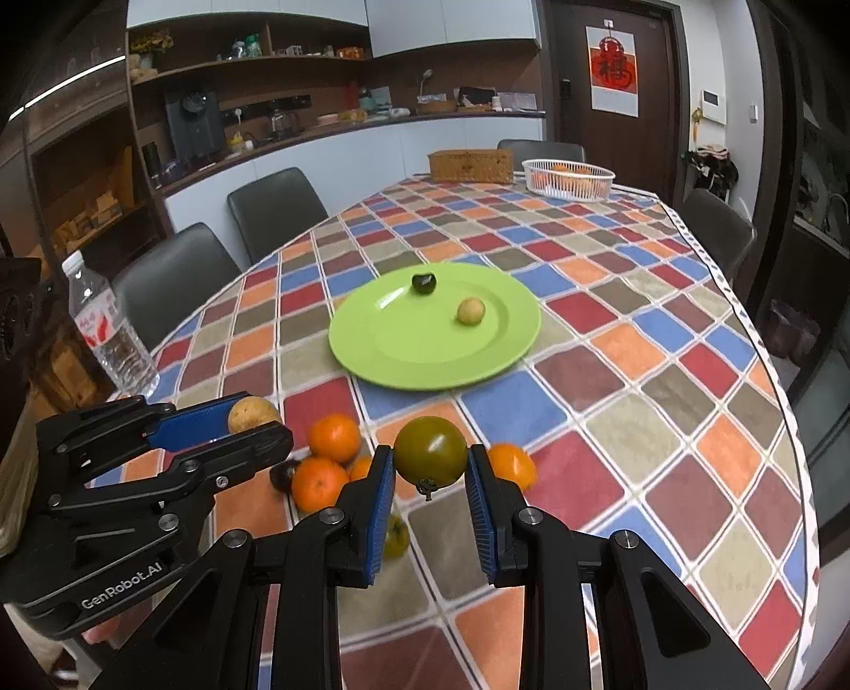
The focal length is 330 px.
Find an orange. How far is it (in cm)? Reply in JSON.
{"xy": [320, 480], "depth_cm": 19.1}
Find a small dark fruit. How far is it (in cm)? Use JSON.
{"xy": [423, 283], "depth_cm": 37.7}
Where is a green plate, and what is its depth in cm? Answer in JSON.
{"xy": [393, 336], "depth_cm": 33.5}
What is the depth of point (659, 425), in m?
0.222
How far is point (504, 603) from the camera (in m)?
0.151
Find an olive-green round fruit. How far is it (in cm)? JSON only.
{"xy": [429, 451], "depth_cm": 11.0}
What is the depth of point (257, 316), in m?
0.419
